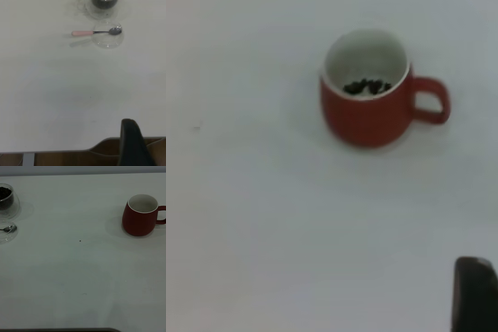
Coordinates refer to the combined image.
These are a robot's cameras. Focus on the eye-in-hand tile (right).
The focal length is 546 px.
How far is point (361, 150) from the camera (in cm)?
53.7
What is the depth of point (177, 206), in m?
0.517
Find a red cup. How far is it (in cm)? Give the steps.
Position in the image: (366, 110)
Endpoints: (357, 30), (398, 137)
Span in pixels = √((398 − 357)² + (137 − 30)²) = 115 px
Actual span ≈ 10.8 cm
Distance from the camera = focal length × actual span / span in pixels = 546 × 10.8 / 115 = 51.3 cm
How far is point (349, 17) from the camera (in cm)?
61.9
